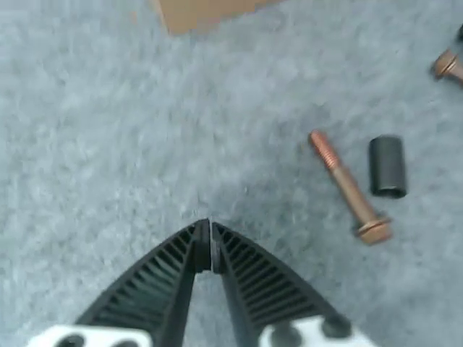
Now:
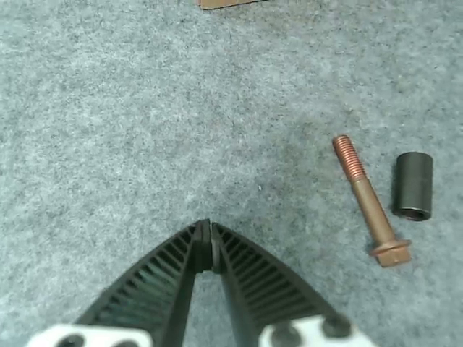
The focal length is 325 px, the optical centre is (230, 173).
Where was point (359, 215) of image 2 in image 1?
[341, 200]
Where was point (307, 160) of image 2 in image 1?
[287, 156]
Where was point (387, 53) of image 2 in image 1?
[348, 47]
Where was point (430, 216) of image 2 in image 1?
[407, 192]
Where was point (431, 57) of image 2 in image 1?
[391, 44]
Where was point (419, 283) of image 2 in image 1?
[407, 256]
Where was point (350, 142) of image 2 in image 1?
[324, 134]
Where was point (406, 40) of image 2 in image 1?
[365, 33]
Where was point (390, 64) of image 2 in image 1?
[352, 57]
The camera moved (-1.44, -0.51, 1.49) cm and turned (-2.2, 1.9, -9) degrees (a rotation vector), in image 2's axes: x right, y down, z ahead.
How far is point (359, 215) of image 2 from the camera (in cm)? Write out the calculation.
Match in image 1: (341, 200)
Lens distortion: small
Without the rotation = (341, 200) rotated by (2.2, -1.9, 9) degrees = (324, 203)
Shift in x = 324 - 359 = -35 px
Pixels from centre = 324 - 230 = 94 px
Depth = (focal length * move right - pixels from centre * move ahead) / shift = (325 * (-1.44) - 94 * 1.49) / (-35) = (-468 - 140.06) / (-35) = -608.06 / (-35) = 17.4 cm
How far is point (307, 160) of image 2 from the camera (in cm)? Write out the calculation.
Match in image 1: (287, 156)
Lens distortion: small
Without the rotation = (287, 156) rotated by (2.2, -1.9, 9) degrees = (279, 152)
Shift in x = 279 - 307 = -28 px
Pixels from centre = 279 - 230 = 49 px
Depth = (focal length * move right - pixels from centre * move ahead) / shift = (325 * (-1.44) - 49 * 1.49) / (-28) = (-468 - 73.01) / (-28) = -541.01 / (-28) = 19.3 cm
